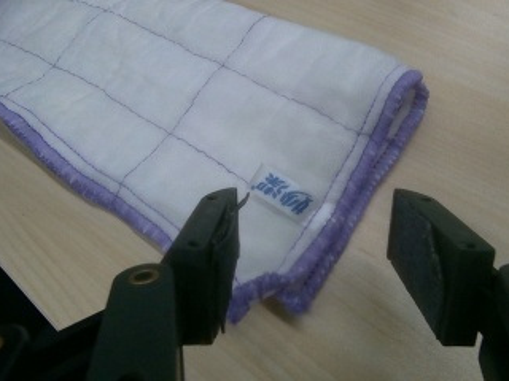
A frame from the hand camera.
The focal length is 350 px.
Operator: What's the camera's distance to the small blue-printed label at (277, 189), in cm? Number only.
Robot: 15.0
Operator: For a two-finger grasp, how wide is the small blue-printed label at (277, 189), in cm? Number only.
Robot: 1.3
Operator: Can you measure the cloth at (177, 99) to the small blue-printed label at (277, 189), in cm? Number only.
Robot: 7.9
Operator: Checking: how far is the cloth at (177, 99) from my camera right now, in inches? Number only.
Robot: 7.2
